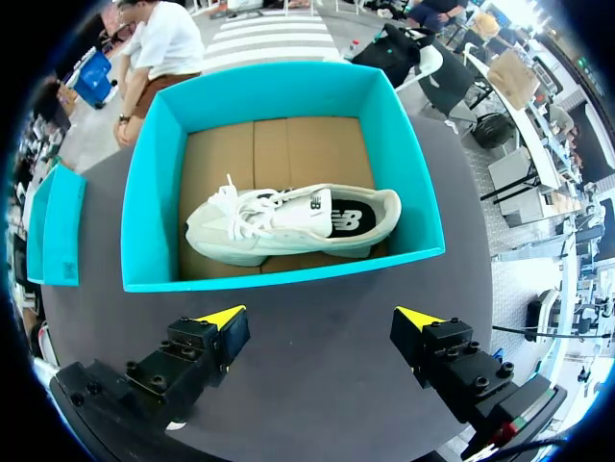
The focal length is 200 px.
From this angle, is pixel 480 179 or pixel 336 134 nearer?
pixel 336 134

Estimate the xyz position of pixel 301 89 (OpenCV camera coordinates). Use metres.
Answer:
(-0.033, -0.246, 0.274)

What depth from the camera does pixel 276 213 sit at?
0.221 m

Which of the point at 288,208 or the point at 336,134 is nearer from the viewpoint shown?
the point at 288,208

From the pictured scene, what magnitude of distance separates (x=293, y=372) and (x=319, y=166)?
354mm

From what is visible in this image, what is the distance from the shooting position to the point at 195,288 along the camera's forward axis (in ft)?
0.514

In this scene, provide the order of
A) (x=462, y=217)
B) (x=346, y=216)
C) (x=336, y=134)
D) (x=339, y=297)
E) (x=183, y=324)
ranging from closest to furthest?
(x=183, y=324), (x=346, y=216), (x=339, y=297), (x=336, y=134), (x=462, y=217)

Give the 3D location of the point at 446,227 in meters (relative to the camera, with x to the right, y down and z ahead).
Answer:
(0.263, -0.019, 0.366)

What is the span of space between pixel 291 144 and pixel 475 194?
453 millimetres

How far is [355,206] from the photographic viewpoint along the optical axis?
284mm

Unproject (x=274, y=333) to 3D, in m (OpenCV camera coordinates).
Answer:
(-0.074, 0.153, 0.289)

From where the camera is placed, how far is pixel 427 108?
139.9 cm

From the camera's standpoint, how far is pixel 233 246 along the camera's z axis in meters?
0.229

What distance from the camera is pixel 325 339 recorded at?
0.298 m

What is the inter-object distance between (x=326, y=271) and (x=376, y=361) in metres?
0.248

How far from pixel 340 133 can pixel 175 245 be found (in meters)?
0.359

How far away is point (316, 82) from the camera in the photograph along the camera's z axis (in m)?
0.260

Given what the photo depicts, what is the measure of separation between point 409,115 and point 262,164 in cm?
37.9

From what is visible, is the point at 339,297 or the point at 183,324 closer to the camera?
the point at 183,324

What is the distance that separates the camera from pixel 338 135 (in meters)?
0.350

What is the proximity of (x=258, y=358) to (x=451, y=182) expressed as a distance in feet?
1.749

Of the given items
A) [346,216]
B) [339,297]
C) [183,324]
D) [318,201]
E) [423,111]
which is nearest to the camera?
[183,324]

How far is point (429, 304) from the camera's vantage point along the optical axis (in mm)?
333
